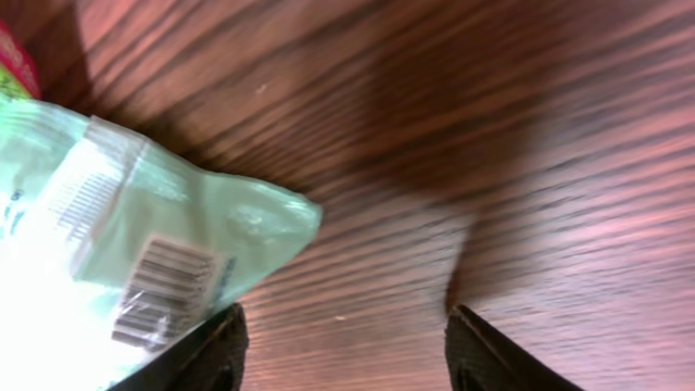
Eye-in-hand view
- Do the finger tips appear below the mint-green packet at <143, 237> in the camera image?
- yes
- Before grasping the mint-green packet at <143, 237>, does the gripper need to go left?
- yes
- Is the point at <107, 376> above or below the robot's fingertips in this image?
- below
